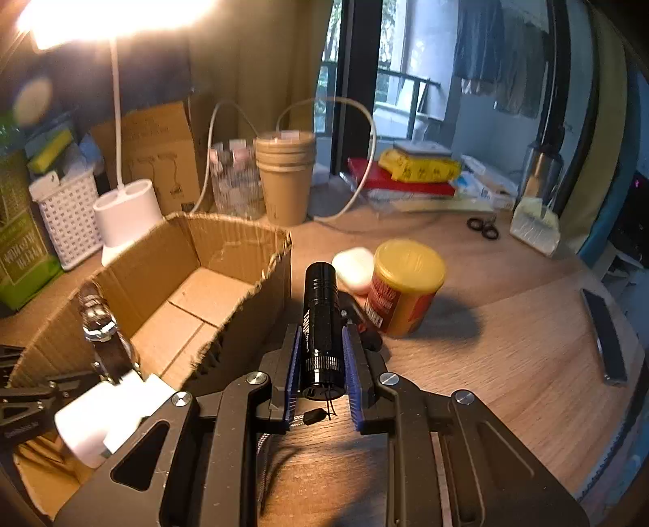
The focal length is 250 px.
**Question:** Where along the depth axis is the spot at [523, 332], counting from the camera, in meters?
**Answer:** around 0.192 m

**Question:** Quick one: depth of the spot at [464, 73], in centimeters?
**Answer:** around 102.0 cm

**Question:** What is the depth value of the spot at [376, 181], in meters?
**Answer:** around 0.371 m

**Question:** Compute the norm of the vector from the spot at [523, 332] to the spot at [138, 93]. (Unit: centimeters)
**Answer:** around 61.3 cm

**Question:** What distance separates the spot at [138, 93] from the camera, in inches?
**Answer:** around 9.6 in

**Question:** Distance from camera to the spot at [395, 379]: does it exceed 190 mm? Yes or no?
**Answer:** no

